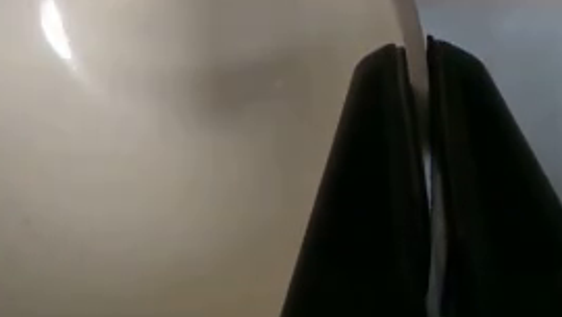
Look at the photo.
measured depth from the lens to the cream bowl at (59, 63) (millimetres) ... 187
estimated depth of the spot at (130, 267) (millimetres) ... 183
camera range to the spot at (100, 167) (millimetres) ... 188
